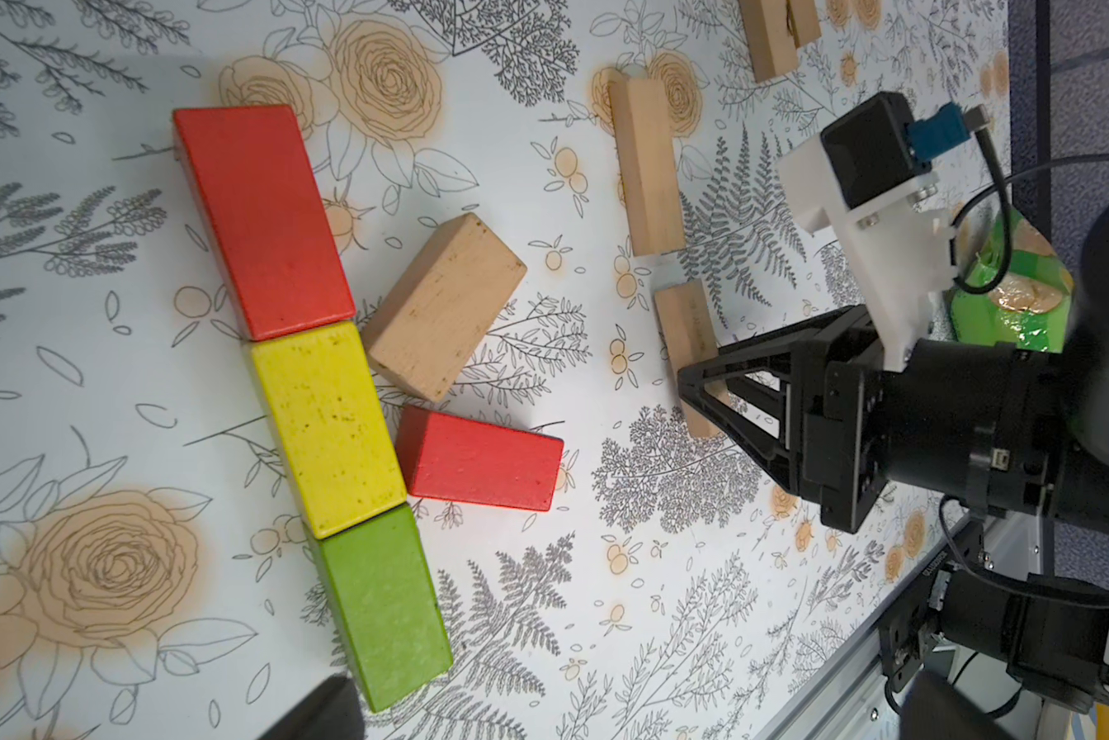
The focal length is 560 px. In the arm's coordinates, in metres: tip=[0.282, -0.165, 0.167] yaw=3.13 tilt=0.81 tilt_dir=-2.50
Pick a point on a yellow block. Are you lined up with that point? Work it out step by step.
Yellow block: at (327, 429)
Going straight down, the gripper lands at: (397, 542)
Offset right in the picture ≈ -0.020 m
Offset up in the picture ≈ 0.037 m
Picture right, in the arm's axes = (cos(yaw), sin(yaw)) = (cos(3.13), sin(3.13)) = (-1.000, 0.012)
Picture up, in the arm's axes = (-sin(yaw), cos(yaw)) = (-0.012, -1.000)
Move = offset right × picture right + offset up × picture up = -0.020 × (-1.000, 0.012) + 0.037 × (-0.012, -1.000) = (0.020, -0.037) m
Target = tip + move = (0.282, -0.165) + (0.020, -0.037) = (0.302, -0.202) m
Distance to move = √(0.020² + (-0.037)²) = 0.042 m
Lined up (within 0.02 m)? 0.042 ≥ 0.02, so no
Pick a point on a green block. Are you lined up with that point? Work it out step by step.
Green block: at (384, 605)
Going straight down, the gripper lands at: (397, 542)
Offset right in the picture ≈ -0.004 m
Offset up in the picture ≈ -0.019 m
Picture right, in the arm's axes = (cos(yaw), sin(yaw)) = (cos(3.13), sin(3.13)) = (-1.000, 0.012)
Picture up, in the arm's axes = (-sin(yaw), cos(yaw)) = (-0.012, -1.000)
Move = offset right × picture right + offset up × picture up = -0.004 × (-1.000, 0.012) + (-0.019) × (-0.012, -1.000) = (0.004, 0.019) m
Target = tip + move = (0.282, -0.165) + (0.004, 0.019) = (0.286, -0.146) m
Distance to move = √(0.004² + 0.019²) = 0.019 m
Lined up (within 0.02 m)? 0.019 < 0.02, so yes
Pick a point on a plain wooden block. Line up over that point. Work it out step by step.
Plain wooden block: at (444, 305)
Going straight down, the gripper lands at: (397, 542)
Offset right in the picture ≈ 0.015 m
Offset up in the picture ≈ 0.075 m
Picture right, in the arm's axes = (cos(yaw), sin(yaw)) = (cos(3.13), sin(3.13)) = (-1.000, 0.012)
Picture up, in the arm's axes = (-sin(yaw), cos(yaw)) = (-0.012, -1.000)
Move = offset right × picture right + offset up × picture up = 0.015 × (-1.000, 0.012) + 0.075 × (-0.012, -1.000) = (-0.016, -0.075) m
Target = tip + move = (0.282, -0.165) + (-0.016, -0.075) = (0.266, -0.240) m
Distance to move = √((-0.016)² + (-0.075)²) = 0.077 m
Lined up to begin with (within 0.02 m)? 0.077 ≥ 0.02, so no
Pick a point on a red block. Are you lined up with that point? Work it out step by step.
Red block: at (260, 218)
Going straight down, the gripper lands at: (397, 542)
Offset right in the picture ≈ -0.038 m
Offset up in the picture ≈ 0.095 m
Picture right, in the arm's axes = (cos(yaw), sin(yaw)) = (cos(3.13), sin(3.13)) = (-1.000, 0.012)
Picture up, in the arm's axes = (-sin(yaw), cos(yaw)) = (-0.012, -1.000)
Move = offset right × picture right + offset up × picture up = -0.038 × (-1.000, 0.012) + 0.095 × (-0.012, -1.000) = (0.037, -0.095) m
Target = tip + move = (0.282, -0.165) + (0.037, -0.095) = (0.319, -0.260) m
Distance to move = √(0.037² + (-0.095)²) = 0.102 m
Lined up (within 0.02 m)? 0.102 ≥ 0.02, so no
